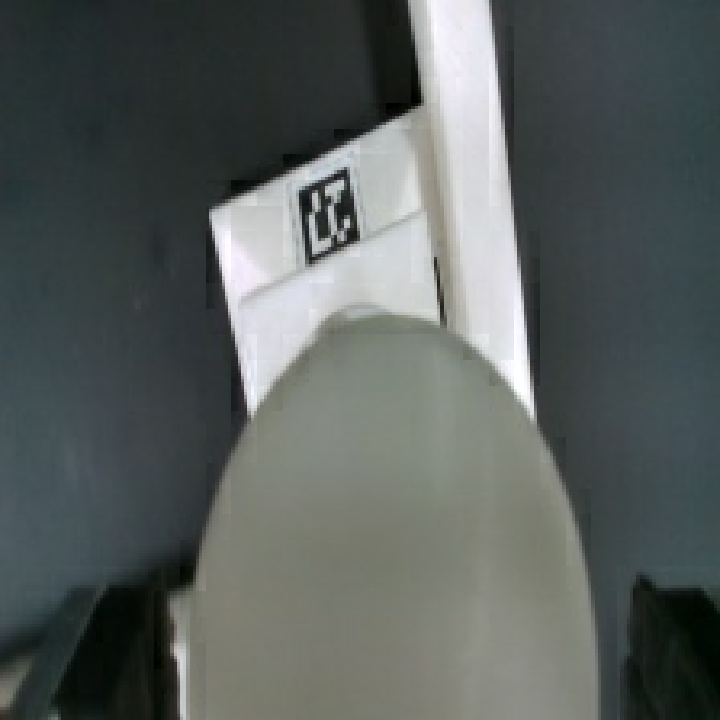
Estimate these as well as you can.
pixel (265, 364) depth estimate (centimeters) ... 15
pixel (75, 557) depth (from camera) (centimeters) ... 21
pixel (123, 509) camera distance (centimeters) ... 21
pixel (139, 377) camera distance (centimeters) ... 21
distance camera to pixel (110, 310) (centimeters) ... 20
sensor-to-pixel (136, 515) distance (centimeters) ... 21
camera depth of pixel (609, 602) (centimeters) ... 24
